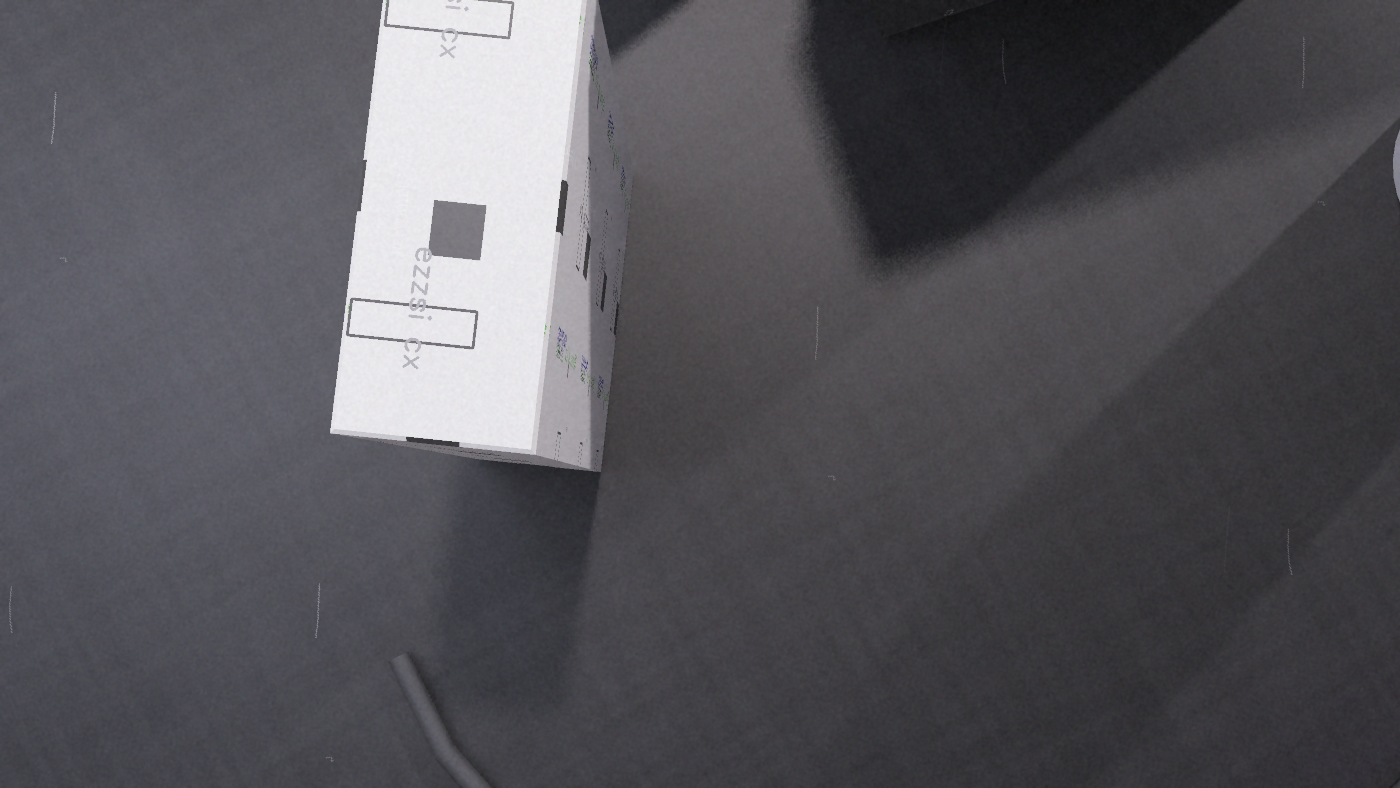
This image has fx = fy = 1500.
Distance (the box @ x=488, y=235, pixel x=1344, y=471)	28.0 centimeters.
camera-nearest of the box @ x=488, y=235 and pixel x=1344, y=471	The box @ x=488, y=235.
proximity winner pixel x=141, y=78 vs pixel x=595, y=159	Pixel x=595, y=159.
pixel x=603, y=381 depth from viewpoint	39.8 centimeters.
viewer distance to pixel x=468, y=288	25.8 centimeters.
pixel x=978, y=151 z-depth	43.2 centimeters.
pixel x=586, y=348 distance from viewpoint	33.6 centimeters.
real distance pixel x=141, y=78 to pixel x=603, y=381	16.6 centimeters.
